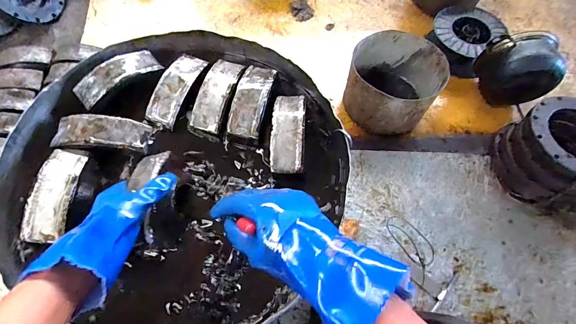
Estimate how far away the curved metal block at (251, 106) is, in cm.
60.4
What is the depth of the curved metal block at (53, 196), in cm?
51.3
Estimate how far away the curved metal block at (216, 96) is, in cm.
61.6
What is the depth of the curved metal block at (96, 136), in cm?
57.1
